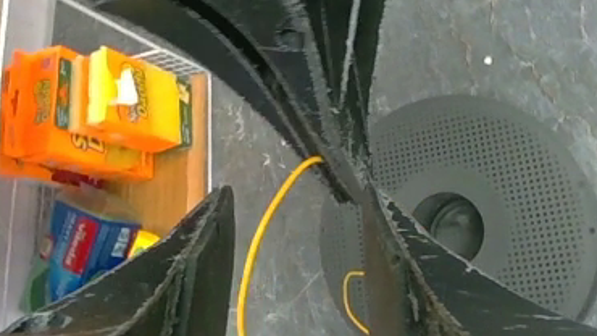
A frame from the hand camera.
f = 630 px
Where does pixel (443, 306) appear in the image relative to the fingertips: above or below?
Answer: Below.
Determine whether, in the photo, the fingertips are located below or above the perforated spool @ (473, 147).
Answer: Below.
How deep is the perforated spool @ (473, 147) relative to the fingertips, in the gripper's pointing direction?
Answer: 19.5 centimeters.
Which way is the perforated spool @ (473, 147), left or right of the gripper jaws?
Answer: Right.
